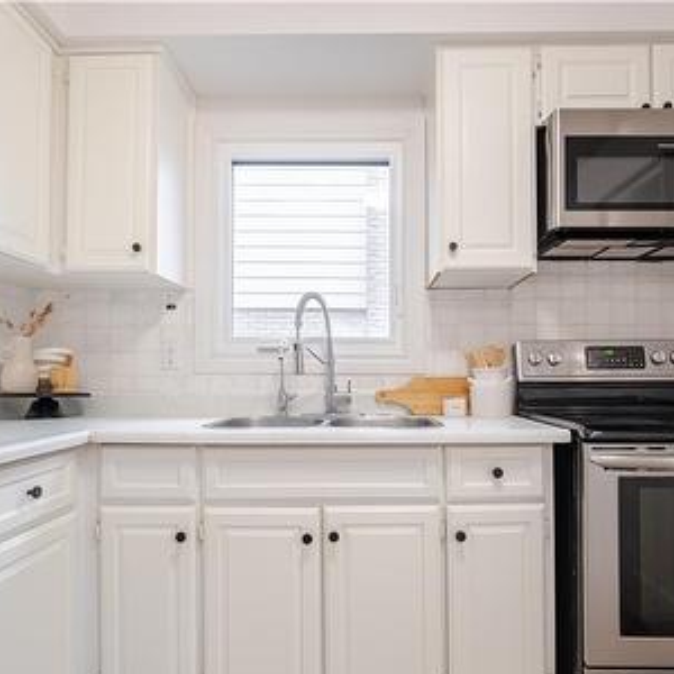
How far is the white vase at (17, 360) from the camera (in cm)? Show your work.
Edge pixels: (17, 334), (17, 393)
Actual span ≈ 21.5 cm
Span in pixels = 393 − 334 = 59 px
Focal length ≈ 550 px
Distance = focal length × actual span / span in pixels = 550 × 21.5 / 59 = 200.4 cm
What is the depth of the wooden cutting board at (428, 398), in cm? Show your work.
Edge pixels: (375, 395), (469, 395)
Actual span ≈ 38.2 cm
Span in pixels = 469 − 375 = 94 px
Distance = focal length × actual span / span in pixels = 550 × 38.2 / 94 = 223.5 cm
